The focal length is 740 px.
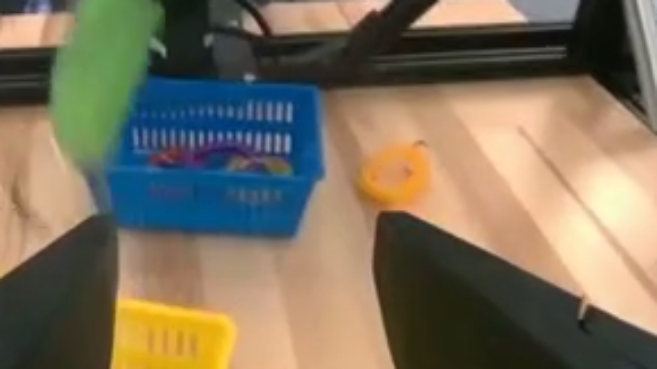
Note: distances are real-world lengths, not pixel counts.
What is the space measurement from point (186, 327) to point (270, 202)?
0.131 m

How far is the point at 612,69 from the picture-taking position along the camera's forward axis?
0.677 meters

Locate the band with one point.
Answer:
[395, 191]

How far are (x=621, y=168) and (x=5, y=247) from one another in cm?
43.7

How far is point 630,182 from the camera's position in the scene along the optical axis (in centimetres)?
56.6

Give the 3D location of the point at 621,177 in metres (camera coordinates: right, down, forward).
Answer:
(0.204, -0.007, 0.571)

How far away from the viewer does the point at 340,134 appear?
58.4 cm

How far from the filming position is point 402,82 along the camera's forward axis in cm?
65.5

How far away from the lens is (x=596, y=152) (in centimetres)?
59.3

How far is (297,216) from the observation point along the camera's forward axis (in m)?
0.465

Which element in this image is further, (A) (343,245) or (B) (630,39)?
(B) (630,39)

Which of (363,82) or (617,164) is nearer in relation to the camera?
(617,164)

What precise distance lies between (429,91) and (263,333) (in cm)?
31.0

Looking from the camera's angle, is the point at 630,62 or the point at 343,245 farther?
the point at 630,62

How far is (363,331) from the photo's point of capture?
0.425 metres

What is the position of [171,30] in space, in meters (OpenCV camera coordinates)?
(-0.128, -0.125, 0.580)

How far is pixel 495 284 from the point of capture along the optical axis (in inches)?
3.39

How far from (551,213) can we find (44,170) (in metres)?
0.353
